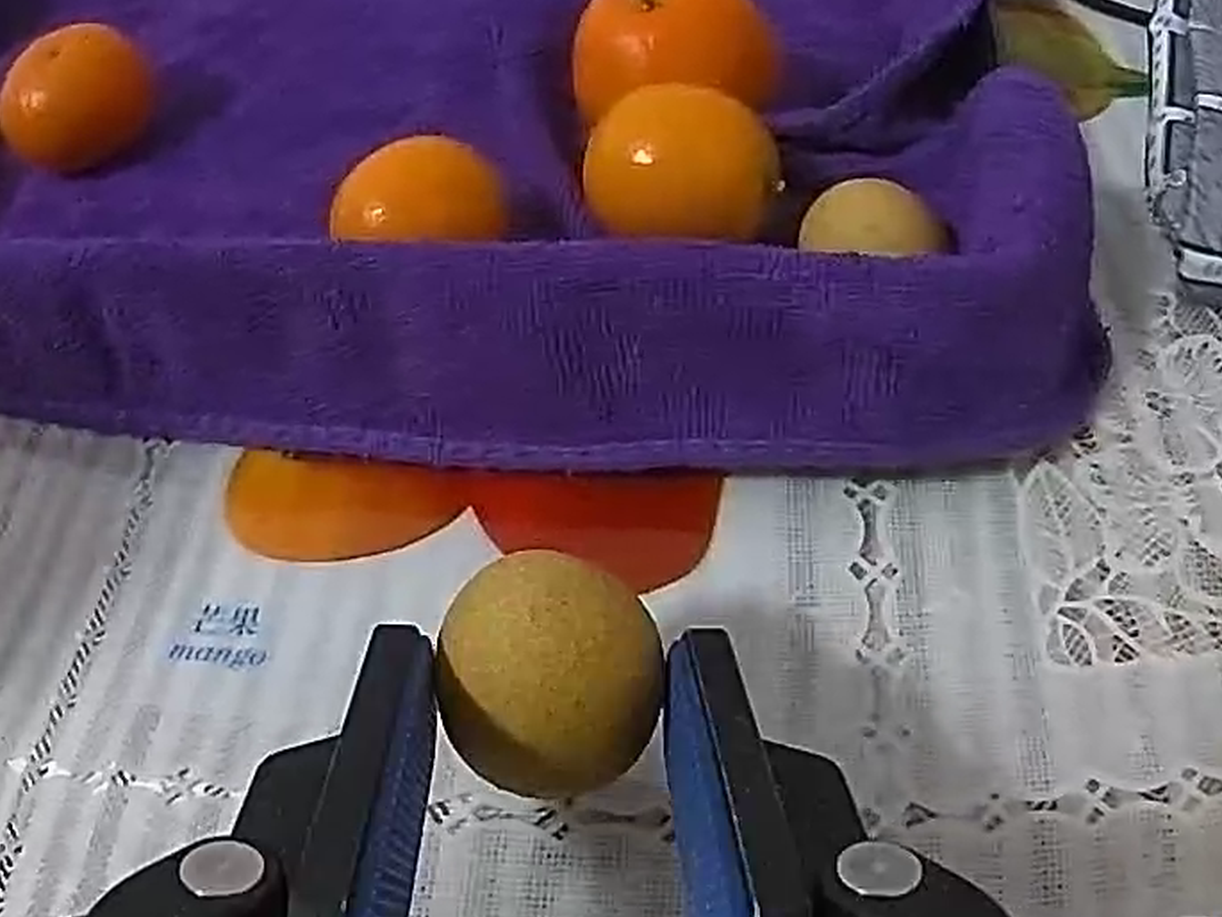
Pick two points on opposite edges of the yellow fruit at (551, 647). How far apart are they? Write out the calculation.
Real size ≈ 2.8 cm
Opposite edges: (551, 552), (551, 801)
Size in the image = 801 - 552 = 249 px
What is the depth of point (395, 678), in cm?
10.7
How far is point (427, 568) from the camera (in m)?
0.167
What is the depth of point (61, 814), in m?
0.143
